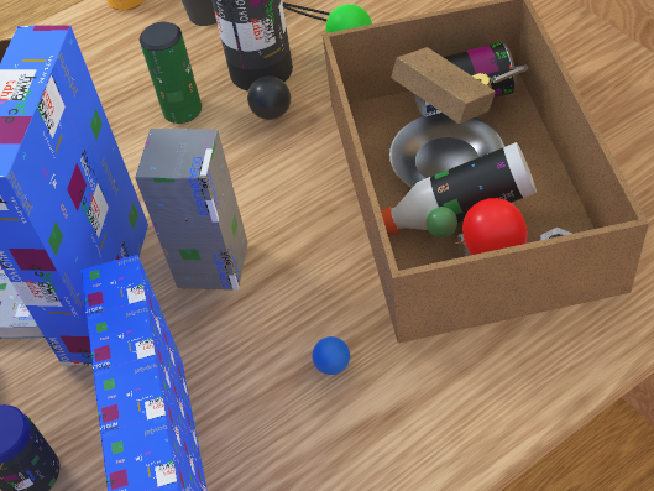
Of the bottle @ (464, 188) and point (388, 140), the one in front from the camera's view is the bottle @ (464, 188).
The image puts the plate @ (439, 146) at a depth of 118 cm.
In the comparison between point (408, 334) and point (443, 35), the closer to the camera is point (408, 334).
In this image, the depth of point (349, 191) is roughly 116 cm.
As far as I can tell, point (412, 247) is 109 cm from the camera.
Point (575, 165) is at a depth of 110 cm.
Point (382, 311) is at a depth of 105 cm.
